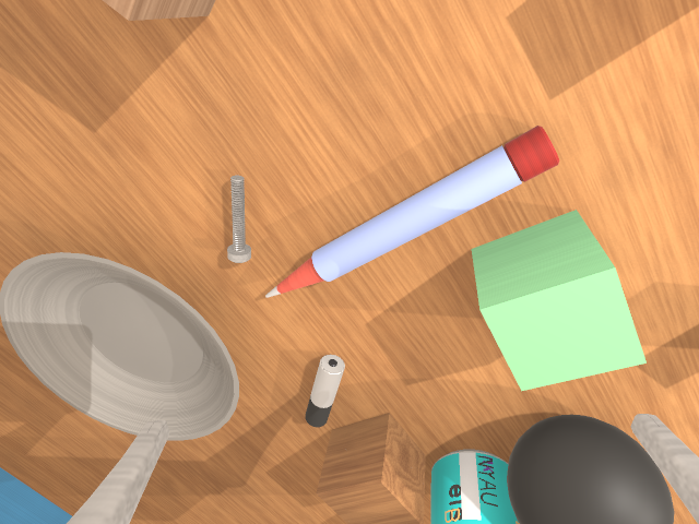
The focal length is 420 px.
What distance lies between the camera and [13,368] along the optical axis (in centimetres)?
30.4

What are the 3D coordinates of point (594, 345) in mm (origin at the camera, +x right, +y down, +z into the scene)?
(89, 30, 151)

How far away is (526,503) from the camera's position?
7.72 inches

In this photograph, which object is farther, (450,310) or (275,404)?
(275,404)

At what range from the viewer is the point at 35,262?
0.208 metres

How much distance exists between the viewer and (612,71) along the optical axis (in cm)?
14.5

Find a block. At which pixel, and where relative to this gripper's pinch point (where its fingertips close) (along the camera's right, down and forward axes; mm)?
[374,474], offset (2, 77, 130)

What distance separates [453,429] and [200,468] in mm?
207

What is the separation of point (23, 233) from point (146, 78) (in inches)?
5.05

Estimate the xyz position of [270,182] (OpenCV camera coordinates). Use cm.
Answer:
(-3.6, -3.6, 19.0)

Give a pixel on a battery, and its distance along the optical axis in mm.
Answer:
[324,390], 235 mm

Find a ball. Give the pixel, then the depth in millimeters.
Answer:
(584, 476), 183 millimeters

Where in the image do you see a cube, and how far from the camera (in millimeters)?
[555, 304], 145 millimeters

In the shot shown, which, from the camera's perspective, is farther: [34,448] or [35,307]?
[34,448]

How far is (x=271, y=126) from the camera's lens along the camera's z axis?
0.577 feet

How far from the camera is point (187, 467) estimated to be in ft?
1.097

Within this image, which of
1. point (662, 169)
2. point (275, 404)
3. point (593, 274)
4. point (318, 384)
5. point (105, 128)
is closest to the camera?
point (593, 274)

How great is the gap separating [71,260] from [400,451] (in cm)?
20.6

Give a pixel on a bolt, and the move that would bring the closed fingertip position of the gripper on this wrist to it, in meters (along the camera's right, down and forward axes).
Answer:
(239, 237), offset (-0.064, -0.049, 0.103)

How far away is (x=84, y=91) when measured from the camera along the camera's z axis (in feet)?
0.598

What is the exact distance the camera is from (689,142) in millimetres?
152

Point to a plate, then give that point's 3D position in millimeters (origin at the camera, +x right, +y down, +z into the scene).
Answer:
(118, 345), at (-145, 53, 263)

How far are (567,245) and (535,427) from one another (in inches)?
4.39
